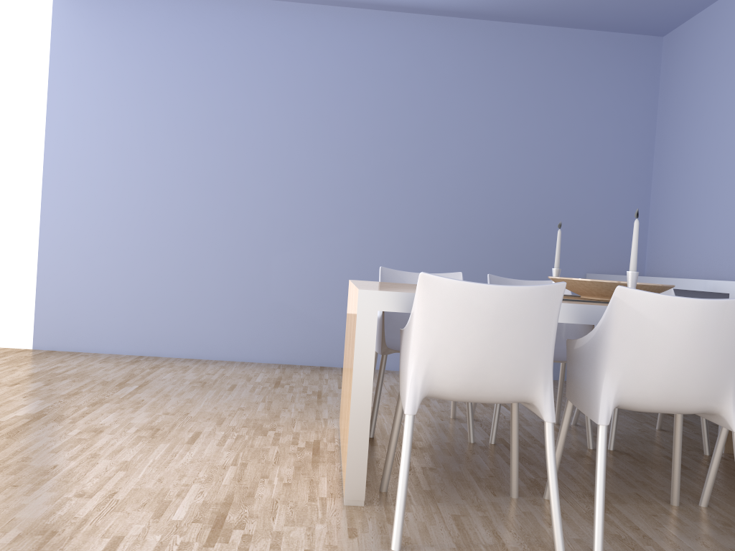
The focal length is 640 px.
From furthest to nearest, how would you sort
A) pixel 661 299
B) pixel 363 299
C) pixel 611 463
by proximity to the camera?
1. pixel 611 463
2. pixel 363 299
3. pixel 661 299

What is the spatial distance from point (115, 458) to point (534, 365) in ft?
5.25

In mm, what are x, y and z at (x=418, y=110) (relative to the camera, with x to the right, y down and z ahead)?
(382, -1242, 4800)

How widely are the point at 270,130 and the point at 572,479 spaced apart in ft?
10.8

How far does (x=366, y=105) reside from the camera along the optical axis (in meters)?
4.77

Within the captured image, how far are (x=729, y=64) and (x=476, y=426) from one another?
284cm

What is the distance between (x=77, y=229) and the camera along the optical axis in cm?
467

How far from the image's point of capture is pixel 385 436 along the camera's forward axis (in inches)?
117

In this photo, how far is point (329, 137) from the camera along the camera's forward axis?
15.6 feet

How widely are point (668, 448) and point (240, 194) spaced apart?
3249 mm

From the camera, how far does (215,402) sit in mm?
3430

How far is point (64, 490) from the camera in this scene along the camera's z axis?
2.07m

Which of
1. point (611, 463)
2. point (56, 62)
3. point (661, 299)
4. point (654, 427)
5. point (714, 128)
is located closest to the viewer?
point (661, 299)

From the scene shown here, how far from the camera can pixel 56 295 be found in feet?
15.3

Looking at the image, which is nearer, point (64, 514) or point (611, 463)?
point (64, 514)

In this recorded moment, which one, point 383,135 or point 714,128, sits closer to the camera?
point 714,128

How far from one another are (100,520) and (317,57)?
373 centimetres

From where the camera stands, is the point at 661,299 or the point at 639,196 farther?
the point at 639,196

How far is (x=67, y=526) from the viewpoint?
181 cm

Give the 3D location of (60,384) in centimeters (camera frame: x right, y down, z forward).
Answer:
(-174, 62, 360)

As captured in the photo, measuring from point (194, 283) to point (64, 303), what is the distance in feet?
3.15

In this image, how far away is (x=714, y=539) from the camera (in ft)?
6.68

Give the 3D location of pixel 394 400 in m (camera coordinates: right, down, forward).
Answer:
(0.16, 0.74, 3.78)
